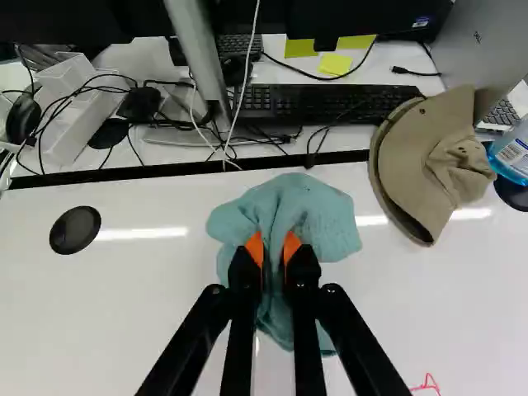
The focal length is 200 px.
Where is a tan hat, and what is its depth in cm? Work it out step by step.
Pixel: (430, 168)
Edges: (372, 184), (485, 156)
Size in the image = √((485 − 372)² + (184 − 156)²) = 116 px
Actual size ≈ 20.1 cm
Distance = focal length × actual size / size in the image = 200 × 20.1 / 116 = 34.7 cm
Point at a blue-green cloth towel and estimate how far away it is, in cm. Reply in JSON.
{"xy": [295, 202], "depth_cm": 15.6}
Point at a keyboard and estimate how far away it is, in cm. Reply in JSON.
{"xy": [314, 103], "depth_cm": 41.9}
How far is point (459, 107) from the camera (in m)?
0.387
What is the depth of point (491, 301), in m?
0.291
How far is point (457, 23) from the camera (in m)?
0.435
